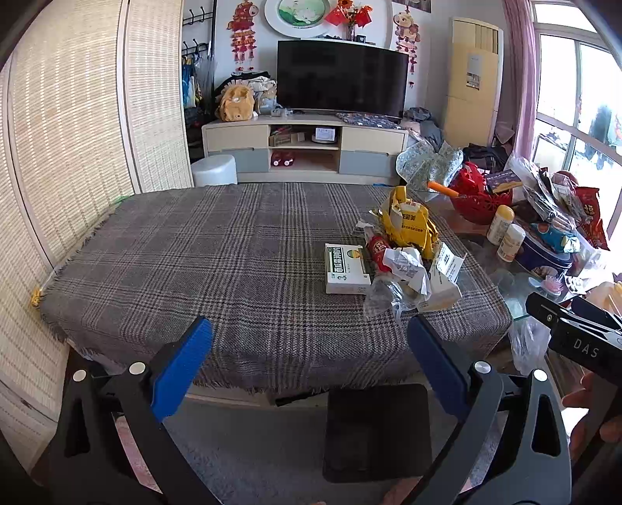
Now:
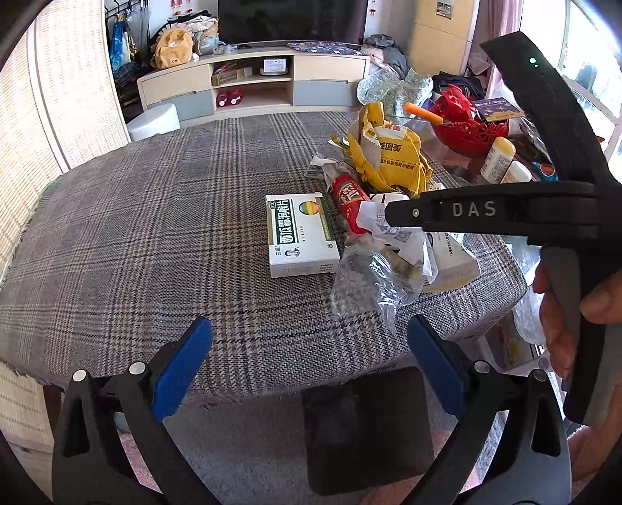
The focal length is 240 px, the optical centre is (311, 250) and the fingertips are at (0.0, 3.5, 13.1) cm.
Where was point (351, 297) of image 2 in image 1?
[375, 306]
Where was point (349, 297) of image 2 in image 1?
[374, 306]
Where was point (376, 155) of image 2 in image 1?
[399, 222]
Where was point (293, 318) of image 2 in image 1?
[338, 317]
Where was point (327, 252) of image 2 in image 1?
[363, 280]
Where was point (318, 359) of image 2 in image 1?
[351, 341]
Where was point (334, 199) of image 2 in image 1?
[370, 251]
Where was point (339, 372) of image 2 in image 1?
[364, 351]
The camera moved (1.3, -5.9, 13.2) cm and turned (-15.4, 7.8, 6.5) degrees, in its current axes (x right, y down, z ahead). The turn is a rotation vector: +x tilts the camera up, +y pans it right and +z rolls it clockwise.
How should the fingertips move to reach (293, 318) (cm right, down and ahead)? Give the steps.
Same point in image 1: (338, 317)
Lens distortion: small
Corrected for the turn = (338, 317) rotated by (15.4, -7.8, -6.5) degrees = (308, 249)
Disparity in y = 249 - 318 = -69 px
Pixels from centre = 249 - 250 = -1 px
Depth = (focal length * move down - pixels from centre * move ahead) / disparity = (240 * (-5.9) - (-1) * 13.2) / (-69) = (-1416 - (-13.2)) / (-69) = -1402.8 / (-69) = 20.3 cm
Right of the camera: about -1.6 cm
Down from the camera: about 6.0 cm
Offset = (right, down, depth) - fingertips = (-1.6, 6.0, 20.3) - (0.0, 3.5, 13.1) = (-1.6, 2.5, 7.2) cm
If I closed now, would that point be between the fingertips? no
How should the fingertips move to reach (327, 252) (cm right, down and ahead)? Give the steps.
Same point in image 1: (363, 280)
Lens distortion: small
Corrected for the turn = (363, 280) rotated by (15.4, -7.8, -6.5) degrees = (329, 211)
Disparity in y = 211 - 252 = -41 px
Pixels from centre = 211 - 250 = -39 px
Depth = (focal length * move down - pixels from centre * move ahead) / disparity = (240 * (-5.9) - (-39) * 13.2) / (-41) = (-1416 - (-514.8)) / (-41) = -901.2 / (-41) = 22.0 cm
Right of the camera = (x - centre x) * depth / focal length = (327 - 311) * 22.0 / 240 = 1.5 cm
Down from the camera = (y - centre y) * depth / focal length = (252 - 250) * 22.0 / 240 = 0.2 cm
Offset = (right, down, depth) - fingertips = (1.5, 0.2, 22.0) - (0.0, 3.5, 13.1) = (1.5, -3.3, 8.9) cm
If I closed now, would that point be between the fingertips? no
